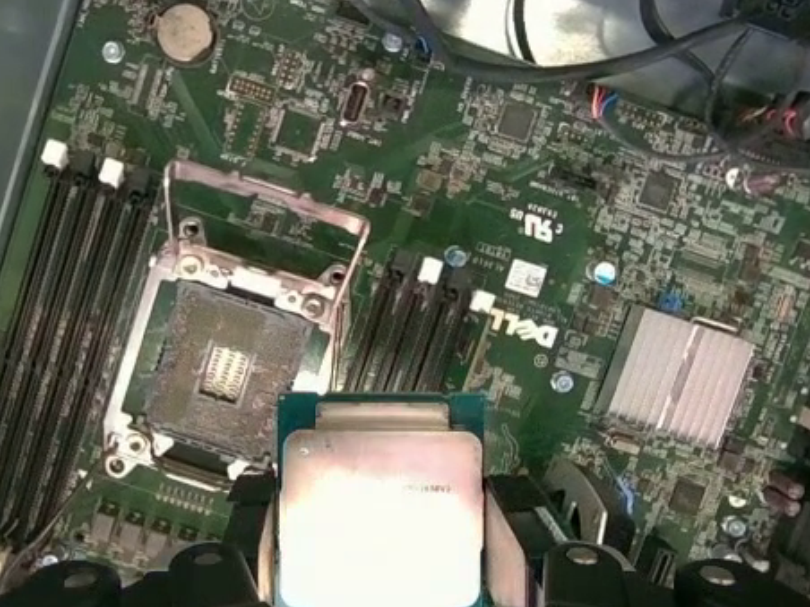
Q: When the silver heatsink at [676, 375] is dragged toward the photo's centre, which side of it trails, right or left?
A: right
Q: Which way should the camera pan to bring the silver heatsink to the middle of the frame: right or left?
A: right
